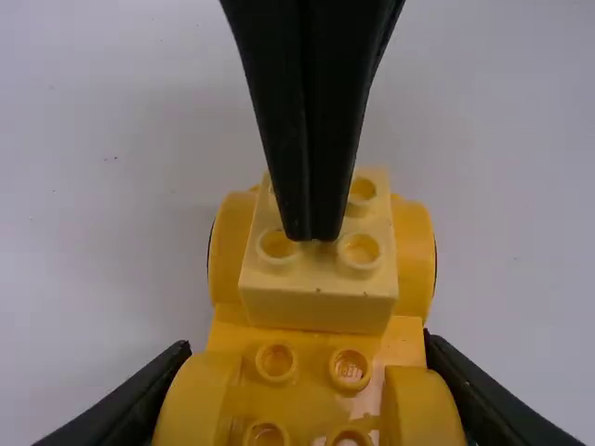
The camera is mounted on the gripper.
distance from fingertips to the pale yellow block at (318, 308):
2.8 centimeters
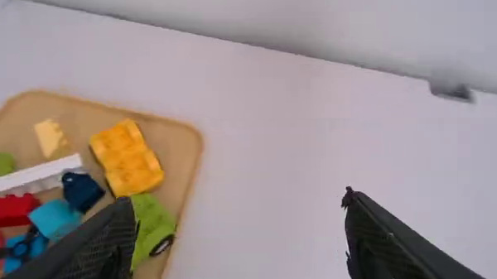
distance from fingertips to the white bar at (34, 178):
32.0 centimeters
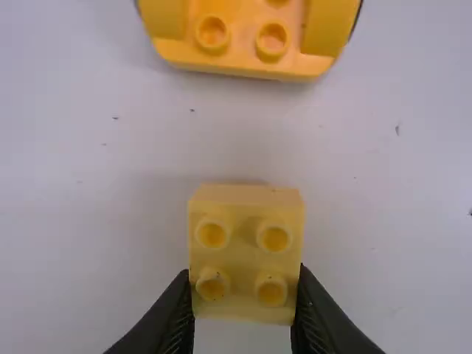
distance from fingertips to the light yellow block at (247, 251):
2.0 centimeters
